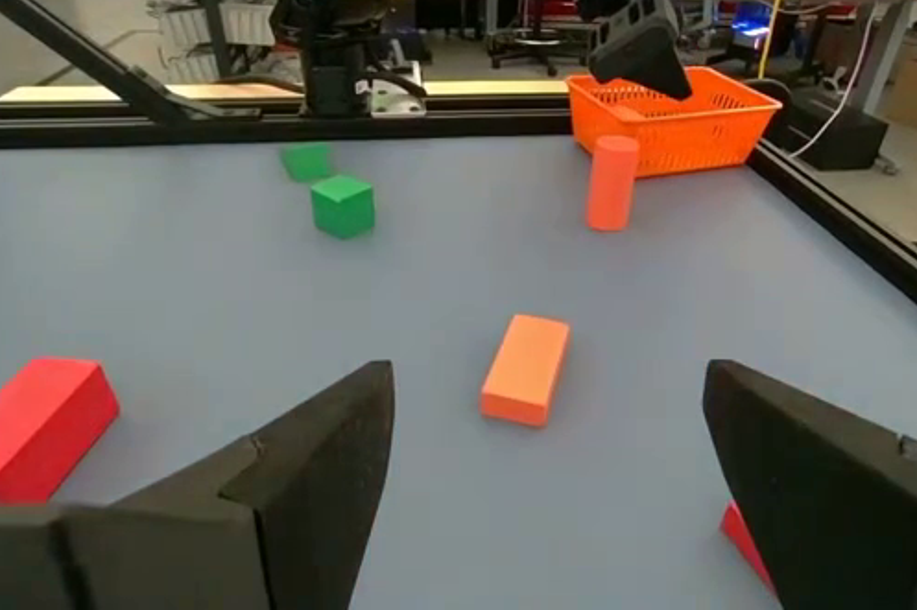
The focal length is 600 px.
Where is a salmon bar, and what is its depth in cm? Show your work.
Location: (611, 183)
Opposite edges: (611, 231), (614, 136)
Apparent span = √((614 − 611)² + (231 − 136)²) = 95 px
Physical span ≈ 6.5 cm
Distance = focal length × physical span ÷ apparent span = 600 × 6.5 ÷ 95 = 41.1 cm
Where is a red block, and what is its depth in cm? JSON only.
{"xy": [13, 430], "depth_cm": 21.9}
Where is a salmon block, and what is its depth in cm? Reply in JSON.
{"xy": [526, 367], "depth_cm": 27.7}
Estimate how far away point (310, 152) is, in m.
0.47
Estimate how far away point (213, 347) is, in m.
0.30
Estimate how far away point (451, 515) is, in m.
0.23
